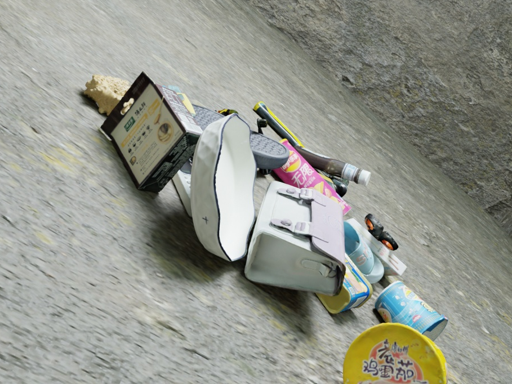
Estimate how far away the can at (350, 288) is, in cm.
87.5
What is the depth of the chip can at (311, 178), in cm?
111.1
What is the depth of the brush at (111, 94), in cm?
89.0
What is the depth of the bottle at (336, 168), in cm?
125.2
